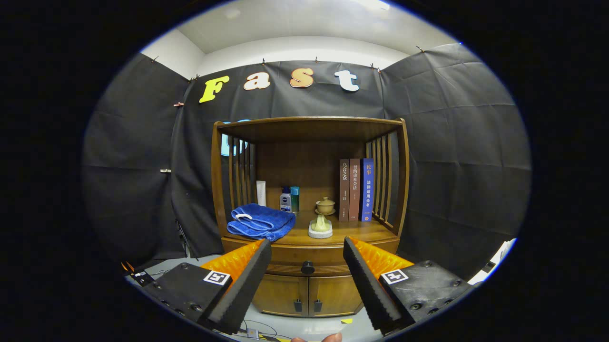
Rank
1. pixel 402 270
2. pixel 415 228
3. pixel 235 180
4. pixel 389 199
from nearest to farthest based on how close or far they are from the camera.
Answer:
pixel 402 270, pixel 389 199, pixel 235 180, pixel 415 228

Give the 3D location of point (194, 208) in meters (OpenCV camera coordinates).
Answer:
(-0.965, 0.304, 1.048)

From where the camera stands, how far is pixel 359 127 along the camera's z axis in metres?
0.426

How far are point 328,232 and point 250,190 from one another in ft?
1.286

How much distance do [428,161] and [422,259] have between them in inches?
29.82

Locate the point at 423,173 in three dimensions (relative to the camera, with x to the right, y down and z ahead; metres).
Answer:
(0.726, -0.030, 0.784)

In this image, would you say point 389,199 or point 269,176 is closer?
point 389,199

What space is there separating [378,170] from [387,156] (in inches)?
3.29

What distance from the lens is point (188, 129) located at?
98.4cm

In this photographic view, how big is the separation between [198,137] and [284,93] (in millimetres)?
799

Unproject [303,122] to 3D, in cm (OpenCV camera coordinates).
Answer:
(-1.3, -16.7, 39.0)

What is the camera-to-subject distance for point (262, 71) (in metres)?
1.026

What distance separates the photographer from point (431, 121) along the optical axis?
0.691 m

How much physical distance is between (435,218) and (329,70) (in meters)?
1.545

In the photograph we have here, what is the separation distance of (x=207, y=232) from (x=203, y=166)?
2.202ft

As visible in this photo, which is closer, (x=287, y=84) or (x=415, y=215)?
(x=415, y=215)

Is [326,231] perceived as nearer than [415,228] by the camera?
Yes

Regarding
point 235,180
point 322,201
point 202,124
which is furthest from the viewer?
point 202,124

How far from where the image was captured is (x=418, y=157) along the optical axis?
0.816m

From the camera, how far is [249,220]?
44.3 cm

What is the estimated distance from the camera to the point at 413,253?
78.5 centimetres

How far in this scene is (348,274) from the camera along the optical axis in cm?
37.8

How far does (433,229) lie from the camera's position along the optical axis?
67.8 cm
